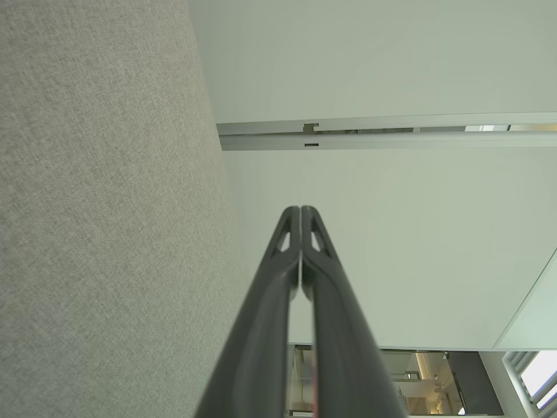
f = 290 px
The camera is separated from the point at (502, 163) by 65.2 centimeters.
Between the point at (534, 96) and the point at (77, 259), the one that comes first in depth is the point at (77, 259).
The scene depth at the point at (431, 62) is 56.3 centimeters.
Comparing the point at (208, 316) with the point at (150, 36), the nearer to the camera is the point at (150, 36).
